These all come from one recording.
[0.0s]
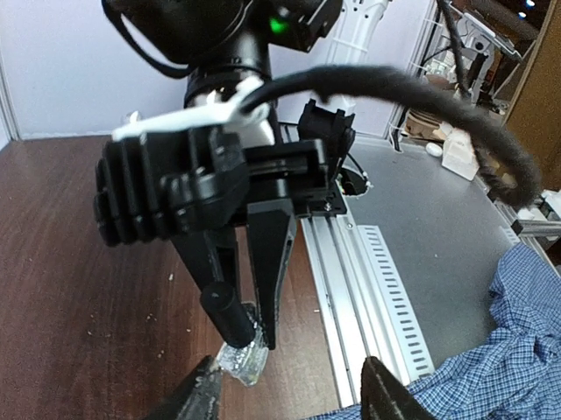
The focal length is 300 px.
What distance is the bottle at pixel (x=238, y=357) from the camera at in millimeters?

126 millimetres.

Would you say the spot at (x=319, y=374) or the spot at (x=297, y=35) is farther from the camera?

The spot at (x=319, y=374).

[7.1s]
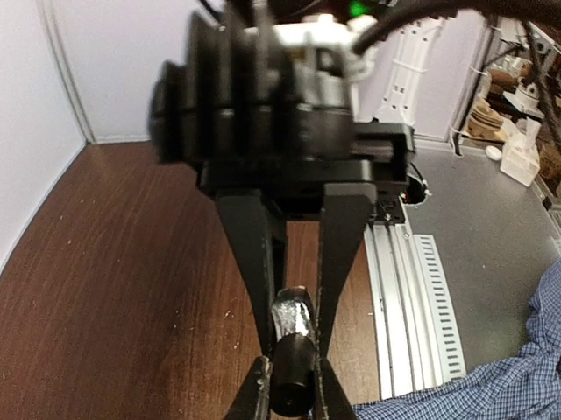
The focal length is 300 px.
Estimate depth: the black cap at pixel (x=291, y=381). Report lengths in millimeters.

75 millimetres.

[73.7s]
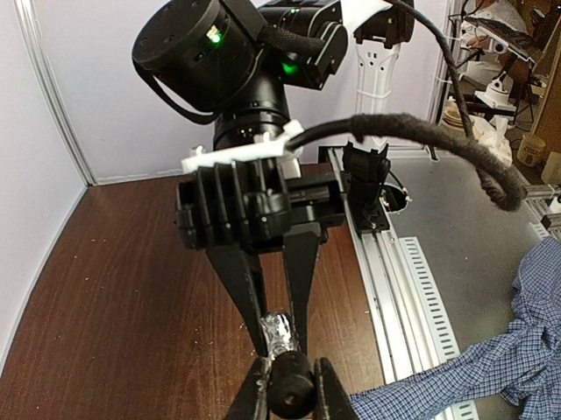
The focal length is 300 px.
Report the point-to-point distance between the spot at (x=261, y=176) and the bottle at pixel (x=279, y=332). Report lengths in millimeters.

100 millimetres.

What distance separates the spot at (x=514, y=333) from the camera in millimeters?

326 millimetres.

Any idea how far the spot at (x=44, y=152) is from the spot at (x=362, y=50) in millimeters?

782 millimetres.

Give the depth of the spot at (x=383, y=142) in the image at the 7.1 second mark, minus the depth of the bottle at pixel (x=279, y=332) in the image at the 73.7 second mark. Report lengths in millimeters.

-40 millimetres.

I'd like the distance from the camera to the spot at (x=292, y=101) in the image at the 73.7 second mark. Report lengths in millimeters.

674 millimetres.

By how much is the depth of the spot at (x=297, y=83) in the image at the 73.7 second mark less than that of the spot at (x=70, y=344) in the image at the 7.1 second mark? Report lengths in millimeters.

118 millimetres.

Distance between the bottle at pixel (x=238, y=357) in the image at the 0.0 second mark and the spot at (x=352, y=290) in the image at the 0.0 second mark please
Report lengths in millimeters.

273 millimetres.

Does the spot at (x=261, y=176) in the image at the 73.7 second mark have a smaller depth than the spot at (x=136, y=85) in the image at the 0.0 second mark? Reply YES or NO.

YES.

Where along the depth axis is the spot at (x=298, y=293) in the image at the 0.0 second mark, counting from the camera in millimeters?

361 millimetres.

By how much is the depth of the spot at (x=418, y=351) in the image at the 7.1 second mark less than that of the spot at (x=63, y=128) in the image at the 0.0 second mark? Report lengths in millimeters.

211 millimetres.

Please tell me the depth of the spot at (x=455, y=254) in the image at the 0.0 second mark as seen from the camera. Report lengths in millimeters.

454 millimetres.

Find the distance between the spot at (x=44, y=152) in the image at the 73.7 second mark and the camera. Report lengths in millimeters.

580 millimetres.

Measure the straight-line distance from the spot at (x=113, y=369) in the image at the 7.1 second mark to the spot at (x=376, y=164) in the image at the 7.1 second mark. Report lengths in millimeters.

408 millimetres.

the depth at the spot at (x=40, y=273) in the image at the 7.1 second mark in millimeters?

405 millimetres.

